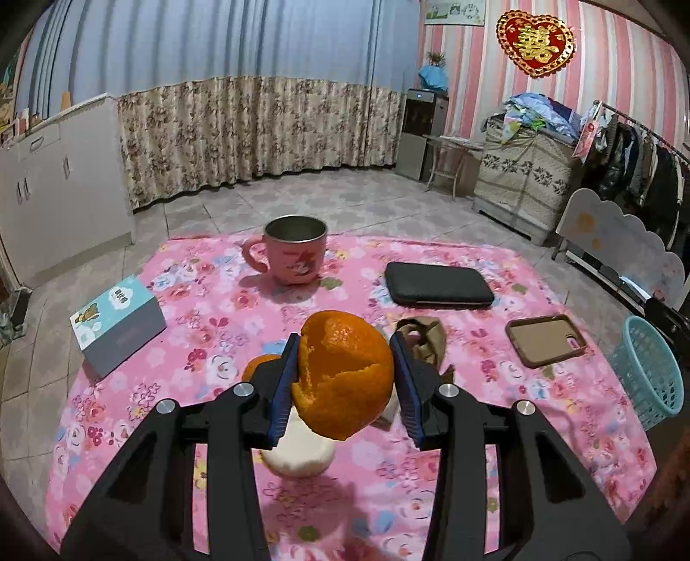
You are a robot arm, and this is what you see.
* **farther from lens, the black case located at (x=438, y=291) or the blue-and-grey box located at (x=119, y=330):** The black case
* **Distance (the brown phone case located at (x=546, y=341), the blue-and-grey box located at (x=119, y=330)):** 51.2cm
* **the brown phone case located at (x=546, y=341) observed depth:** 28.0cm
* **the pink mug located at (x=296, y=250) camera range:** 29.7cm
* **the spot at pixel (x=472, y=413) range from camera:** 6.0cm
